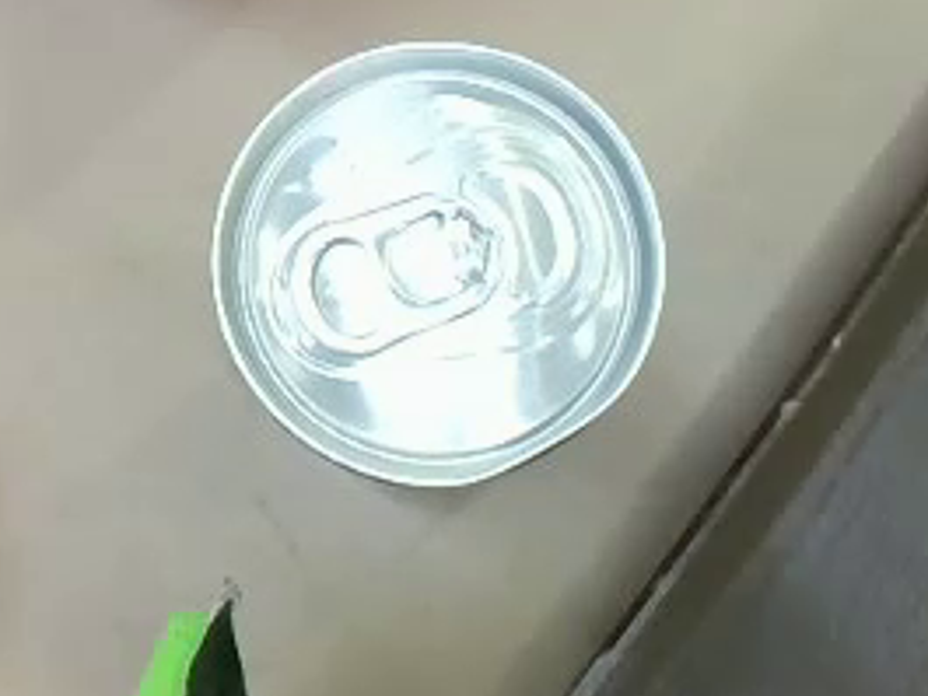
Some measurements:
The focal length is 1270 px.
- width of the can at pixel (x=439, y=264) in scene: 5.0 centimeters
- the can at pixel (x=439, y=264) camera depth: 13.7 centimeters
